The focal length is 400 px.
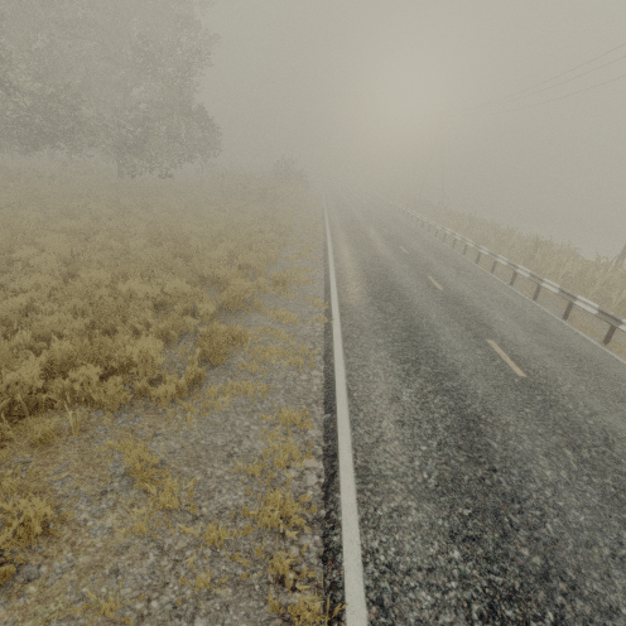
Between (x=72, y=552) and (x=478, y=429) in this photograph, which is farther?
(x=478, y=429)

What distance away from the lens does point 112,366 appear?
6.16 metres

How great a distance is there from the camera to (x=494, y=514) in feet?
14.6

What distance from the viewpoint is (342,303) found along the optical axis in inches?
423

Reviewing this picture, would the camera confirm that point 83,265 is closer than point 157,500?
No

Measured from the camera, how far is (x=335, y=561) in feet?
12.2

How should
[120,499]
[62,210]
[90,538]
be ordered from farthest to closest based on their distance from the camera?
[62,210] > [120,499] > [90,538]

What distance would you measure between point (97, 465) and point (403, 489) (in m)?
3.47

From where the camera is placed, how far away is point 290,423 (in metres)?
5.68

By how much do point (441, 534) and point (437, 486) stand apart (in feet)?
2.28

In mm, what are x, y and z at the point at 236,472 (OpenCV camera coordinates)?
(-905, 1880, 4671)

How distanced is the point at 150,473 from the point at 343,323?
5.86 meters

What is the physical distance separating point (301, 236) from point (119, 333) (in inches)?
557

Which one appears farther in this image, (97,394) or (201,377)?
(201,377)

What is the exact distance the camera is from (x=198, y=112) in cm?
2377

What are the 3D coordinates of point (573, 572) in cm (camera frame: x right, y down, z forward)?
(249, 249, 389)

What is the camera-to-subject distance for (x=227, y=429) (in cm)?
537

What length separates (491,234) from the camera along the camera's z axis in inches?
1017

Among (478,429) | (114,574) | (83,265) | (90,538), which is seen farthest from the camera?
(83,265)

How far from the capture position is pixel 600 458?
577 centimetres

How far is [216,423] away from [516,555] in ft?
12.3
